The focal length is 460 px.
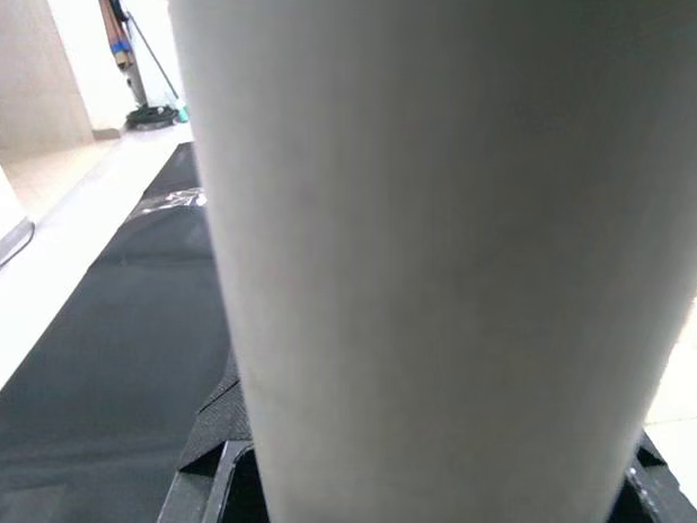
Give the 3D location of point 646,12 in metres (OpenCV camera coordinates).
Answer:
(0.027, -0.023, 0.041)

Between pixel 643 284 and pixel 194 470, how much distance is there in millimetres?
65

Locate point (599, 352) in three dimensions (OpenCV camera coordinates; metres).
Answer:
(0.028, 0.010, 0.051)

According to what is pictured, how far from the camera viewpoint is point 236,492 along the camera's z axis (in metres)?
0.066

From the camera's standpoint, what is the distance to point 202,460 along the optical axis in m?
0.068

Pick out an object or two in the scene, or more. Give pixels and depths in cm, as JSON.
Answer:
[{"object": "leg", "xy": [443, 260], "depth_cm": 4.7}]

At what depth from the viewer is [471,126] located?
0.141 ft

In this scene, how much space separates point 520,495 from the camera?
61 mm

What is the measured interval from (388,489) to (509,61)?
0.053m

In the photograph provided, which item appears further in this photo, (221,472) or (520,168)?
(221,472)

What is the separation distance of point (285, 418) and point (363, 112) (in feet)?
0.134

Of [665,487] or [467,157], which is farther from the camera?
[665,487]

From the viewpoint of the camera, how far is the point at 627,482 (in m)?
0.068

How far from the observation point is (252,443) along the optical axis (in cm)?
6.8

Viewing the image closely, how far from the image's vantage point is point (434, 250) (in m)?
0.047

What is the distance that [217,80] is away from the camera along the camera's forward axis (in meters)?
0.048

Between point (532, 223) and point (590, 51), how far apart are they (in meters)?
0.017
